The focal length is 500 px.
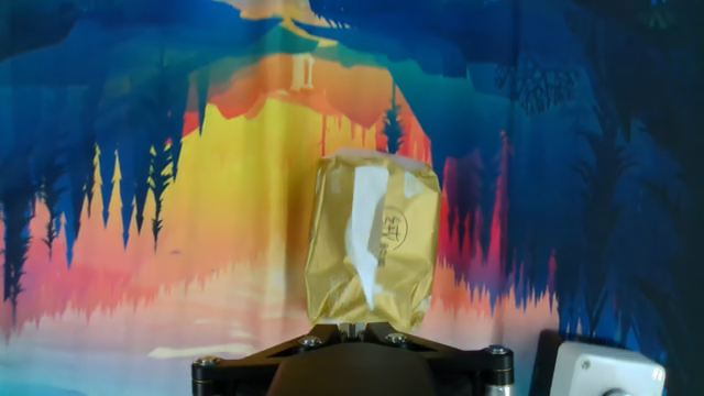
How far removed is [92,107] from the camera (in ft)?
1.33

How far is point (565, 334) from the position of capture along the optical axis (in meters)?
0.44

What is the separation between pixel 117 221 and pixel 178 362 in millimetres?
128

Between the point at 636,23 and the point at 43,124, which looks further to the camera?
the point at 636,23

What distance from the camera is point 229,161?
16.26 inches

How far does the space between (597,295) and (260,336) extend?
296mm

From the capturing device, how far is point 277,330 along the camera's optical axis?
16.58 inches

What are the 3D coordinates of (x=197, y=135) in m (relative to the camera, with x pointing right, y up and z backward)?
(-0.131, 0.057, -0.411)

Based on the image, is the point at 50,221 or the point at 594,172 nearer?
the point at 50,221

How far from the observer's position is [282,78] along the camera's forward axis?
40.8 centimetres

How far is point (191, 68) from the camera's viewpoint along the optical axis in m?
0.41

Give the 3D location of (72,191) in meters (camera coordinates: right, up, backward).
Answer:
(-0.232, 0.011, -0.408)

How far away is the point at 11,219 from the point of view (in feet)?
1.33

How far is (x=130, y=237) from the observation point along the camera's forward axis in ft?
1.35

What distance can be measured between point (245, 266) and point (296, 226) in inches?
2.14

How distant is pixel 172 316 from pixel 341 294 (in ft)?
0.49

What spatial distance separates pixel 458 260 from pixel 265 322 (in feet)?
0.57

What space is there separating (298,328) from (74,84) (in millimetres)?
271

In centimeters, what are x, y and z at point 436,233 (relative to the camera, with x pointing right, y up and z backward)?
(6.2, -2.2, -38.3)

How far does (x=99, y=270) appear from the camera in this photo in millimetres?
413
